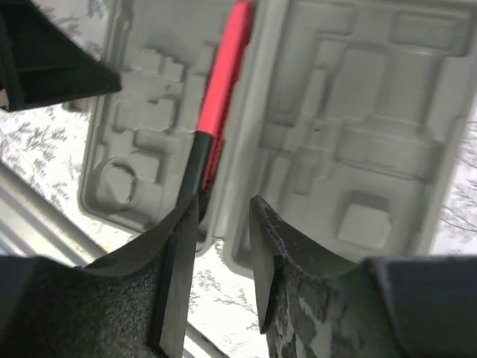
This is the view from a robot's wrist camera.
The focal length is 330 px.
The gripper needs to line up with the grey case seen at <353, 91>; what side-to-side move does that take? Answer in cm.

8.2cm to the right, approximately.

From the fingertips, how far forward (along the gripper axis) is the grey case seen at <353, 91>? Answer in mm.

Still 85mm.

